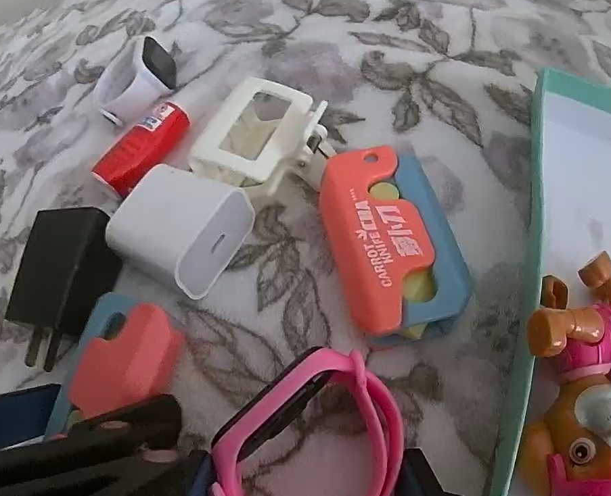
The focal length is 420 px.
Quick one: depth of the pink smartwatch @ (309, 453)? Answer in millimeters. about 121 mm
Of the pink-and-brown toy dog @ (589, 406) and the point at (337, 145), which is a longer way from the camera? the point at (337, 145)
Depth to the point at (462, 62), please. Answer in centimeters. about 19.4 cm
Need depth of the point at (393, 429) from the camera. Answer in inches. about 4.1 in
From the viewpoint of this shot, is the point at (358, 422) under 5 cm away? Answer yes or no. no
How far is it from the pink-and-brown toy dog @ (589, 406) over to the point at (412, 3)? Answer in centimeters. about 25.9 cm
